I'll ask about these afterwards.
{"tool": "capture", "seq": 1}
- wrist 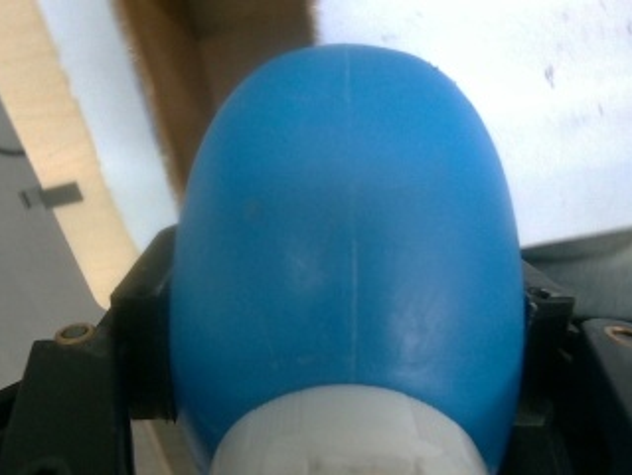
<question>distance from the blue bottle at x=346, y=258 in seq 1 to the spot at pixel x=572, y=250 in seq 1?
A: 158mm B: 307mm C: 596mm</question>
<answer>C: 596mm</answer>
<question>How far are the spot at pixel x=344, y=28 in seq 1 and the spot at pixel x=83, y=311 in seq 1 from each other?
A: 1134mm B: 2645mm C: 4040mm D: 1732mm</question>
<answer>A: 1134mm</answer>
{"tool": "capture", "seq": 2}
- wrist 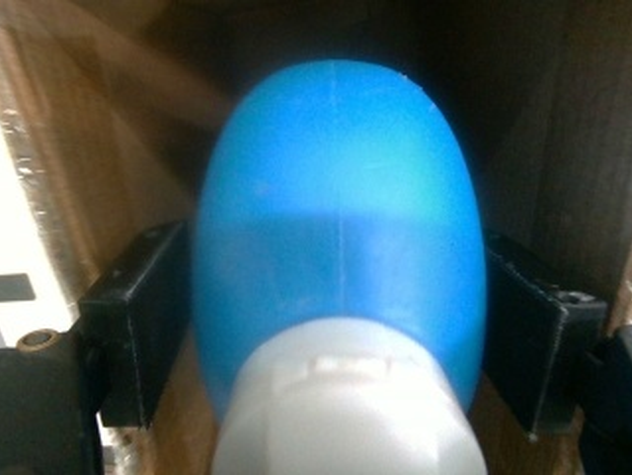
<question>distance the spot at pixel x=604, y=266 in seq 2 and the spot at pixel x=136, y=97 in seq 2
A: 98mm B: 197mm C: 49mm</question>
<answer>A: 98mm</answer>
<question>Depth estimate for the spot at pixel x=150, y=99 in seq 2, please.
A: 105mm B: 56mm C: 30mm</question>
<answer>A: 105mm</answer>
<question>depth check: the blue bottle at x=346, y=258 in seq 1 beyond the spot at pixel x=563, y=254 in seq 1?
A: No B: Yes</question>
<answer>A: No</answer>
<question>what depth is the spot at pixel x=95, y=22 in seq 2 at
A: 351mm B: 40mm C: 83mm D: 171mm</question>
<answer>C: 83mm</answer>
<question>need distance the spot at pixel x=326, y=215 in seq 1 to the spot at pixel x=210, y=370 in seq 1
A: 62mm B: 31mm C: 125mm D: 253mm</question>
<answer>B: 31mm</answer>
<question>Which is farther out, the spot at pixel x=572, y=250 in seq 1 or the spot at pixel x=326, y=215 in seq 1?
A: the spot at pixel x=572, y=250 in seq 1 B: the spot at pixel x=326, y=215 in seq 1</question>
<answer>A: the spot at pixel x=572, y=250 in seq 1</answer>
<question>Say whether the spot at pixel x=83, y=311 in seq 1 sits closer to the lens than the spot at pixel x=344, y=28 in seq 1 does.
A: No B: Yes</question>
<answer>A: No</answer>
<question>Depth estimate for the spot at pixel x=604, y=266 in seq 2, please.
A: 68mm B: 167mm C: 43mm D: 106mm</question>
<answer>A: 68mm</answer>
